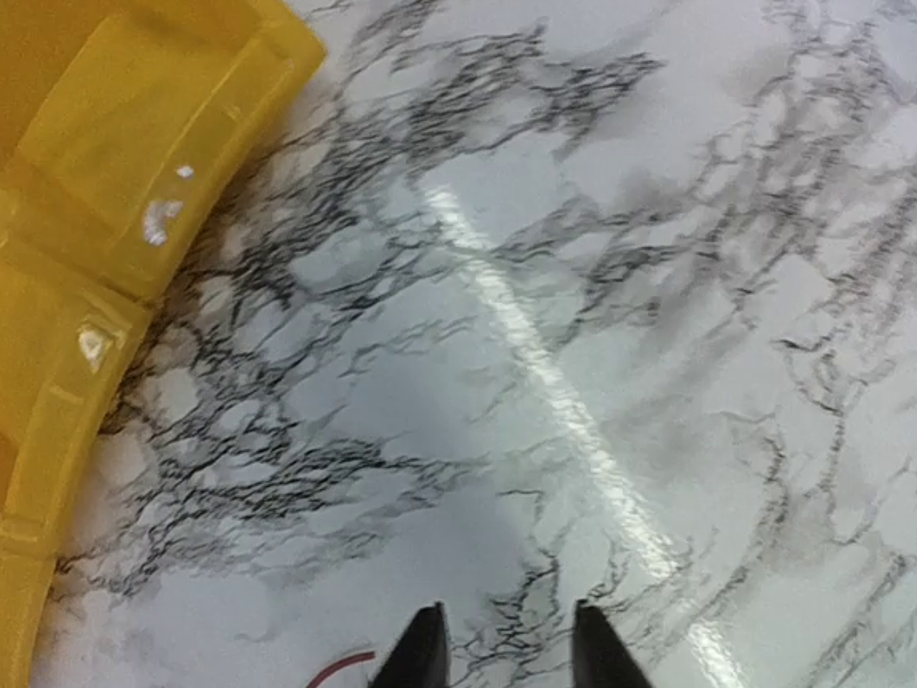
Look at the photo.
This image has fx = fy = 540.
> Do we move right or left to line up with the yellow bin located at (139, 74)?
left
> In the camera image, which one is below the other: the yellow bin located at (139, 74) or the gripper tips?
the gripper tips
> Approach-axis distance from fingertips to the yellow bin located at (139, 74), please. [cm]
17.8 cm
